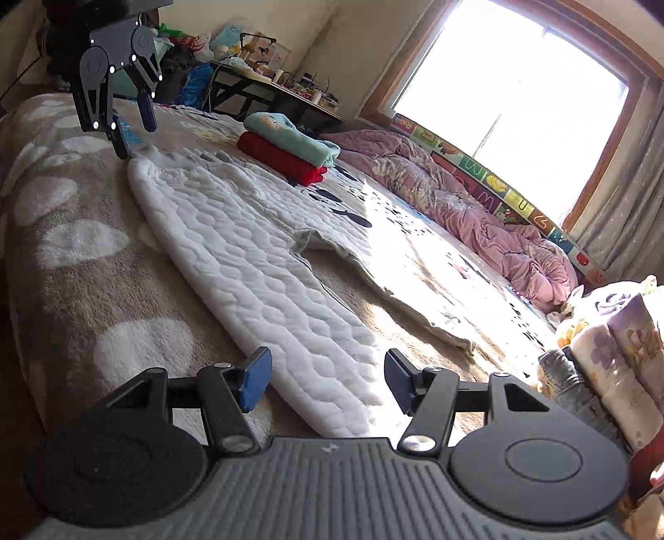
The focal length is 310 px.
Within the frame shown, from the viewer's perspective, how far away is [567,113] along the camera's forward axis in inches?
51.05

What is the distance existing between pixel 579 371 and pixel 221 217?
1.715 ft

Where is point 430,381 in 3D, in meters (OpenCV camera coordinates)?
(0.033, 0.032, 0.092)

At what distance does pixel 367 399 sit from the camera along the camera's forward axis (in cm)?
21.2

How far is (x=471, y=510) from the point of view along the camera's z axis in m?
0.037

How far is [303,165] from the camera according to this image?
641mm

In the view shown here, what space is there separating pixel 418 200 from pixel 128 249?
1.454m

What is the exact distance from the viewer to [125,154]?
0.279 m

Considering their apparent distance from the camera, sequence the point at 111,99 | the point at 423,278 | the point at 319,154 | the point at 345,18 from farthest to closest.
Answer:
the point at 345,18
the point at 319,154
the point at 423,278
the point at 111,99

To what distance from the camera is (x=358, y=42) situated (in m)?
1.854

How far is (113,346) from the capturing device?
0.499 feet

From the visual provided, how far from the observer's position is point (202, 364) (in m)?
0.183

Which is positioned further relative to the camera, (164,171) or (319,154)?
(319,154)

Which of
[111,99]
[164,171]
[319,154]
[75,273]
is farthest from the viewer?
[319,154]

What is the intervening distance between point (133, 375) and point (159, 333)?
0.128ft

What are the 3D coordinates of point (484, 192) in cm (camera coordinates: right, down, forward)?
(94.4, -53.2, 163.9)

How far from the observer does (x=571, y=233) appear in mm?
1418

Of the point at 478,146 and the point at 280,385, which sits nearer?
the point at 280,385

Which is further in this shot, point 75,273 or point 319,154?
point 319,154

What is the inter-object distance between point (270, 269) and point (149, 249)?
11.4 centimetres

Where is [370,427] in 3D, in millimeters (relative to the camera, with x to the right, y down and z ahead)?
(29, 100, 193)

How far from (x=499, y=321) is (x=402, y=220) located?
1.585ft

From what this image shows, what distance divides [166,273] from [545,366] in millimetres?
482
